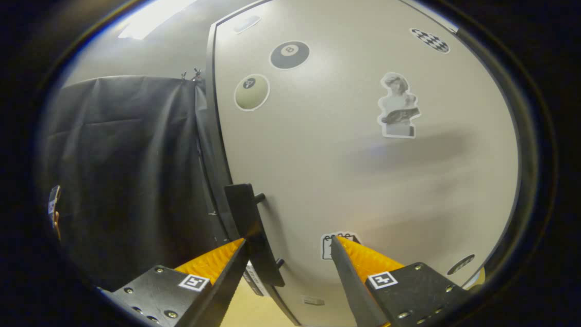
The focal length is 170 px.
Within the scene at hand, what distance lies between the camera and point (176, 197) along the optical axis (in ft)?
1.322

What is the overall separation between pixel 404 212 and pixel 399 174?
0.038m

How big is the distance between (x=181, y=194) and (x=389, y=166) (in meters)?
0.514

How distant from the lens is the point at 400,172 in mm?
112

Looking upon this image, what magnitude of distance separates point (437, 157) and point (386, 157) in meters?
0.045

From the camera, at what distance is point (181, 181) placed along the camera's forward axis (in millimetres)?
429

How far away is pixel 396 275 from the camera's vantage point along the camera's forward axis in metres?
0.055

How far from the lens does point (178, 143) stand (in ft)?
1.458

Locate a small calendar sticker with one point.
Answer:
[327,243]

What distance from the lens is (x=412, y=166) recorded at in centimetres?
10.6

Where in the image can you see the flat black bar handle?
(253, 229)

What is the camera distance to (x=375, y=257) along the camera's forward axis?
0.287ft

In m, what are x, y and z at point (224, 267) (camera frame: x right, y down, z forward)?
(-0.043, 0.075, 0.083)

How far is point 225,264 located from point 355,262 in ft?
0.283

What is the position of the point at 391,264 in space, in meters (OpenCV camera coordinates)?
(0.064, 0.072, 0.073)

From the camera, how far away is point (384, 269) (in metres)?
0.070
